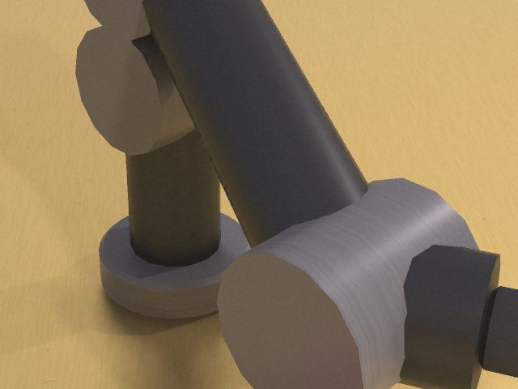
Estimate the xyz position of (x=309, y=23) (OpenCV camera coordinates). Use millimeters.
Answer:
(70, -237, 1367)

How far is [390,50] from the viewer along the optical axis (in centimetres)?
128.7

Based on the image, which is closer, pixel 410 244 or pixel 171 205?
pixel 410 244

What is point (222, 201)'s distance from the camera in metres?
0.94

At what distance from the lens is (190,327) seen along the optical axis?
0.77 m

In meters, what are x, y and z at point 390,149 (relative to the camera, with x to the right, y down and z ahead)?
(0.140, -0.048, 1.043)

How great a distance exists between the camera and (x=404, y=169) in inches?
39.57

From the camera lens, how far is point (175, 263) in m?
0.78

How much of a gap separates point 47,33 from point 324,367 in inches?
37.43

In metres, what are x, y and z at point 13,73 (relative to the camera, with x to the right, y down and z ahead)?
(-0.300, -0.148, 1.199)

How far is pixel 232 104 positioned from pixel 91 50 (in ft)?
0.63

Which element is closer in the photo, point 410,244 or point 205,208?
point 410,244

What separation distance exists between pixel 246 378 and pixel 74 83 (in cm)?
72.9

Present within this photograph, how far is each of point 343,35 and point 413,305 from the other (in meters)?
0.90

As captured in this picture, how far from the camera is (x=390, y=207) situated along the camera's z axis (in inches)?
19.91

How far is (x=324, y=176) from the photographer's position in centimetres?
52.2

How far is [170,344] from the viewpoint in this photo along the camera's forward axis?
75.5cm

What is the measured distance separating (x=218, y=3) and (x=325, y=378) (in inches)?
9.86

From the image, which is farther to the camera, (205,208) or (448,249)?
(205,208)

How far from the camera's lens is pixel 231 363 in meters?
0.74

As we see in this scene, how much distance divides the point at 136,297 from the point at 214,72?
259 millimetres
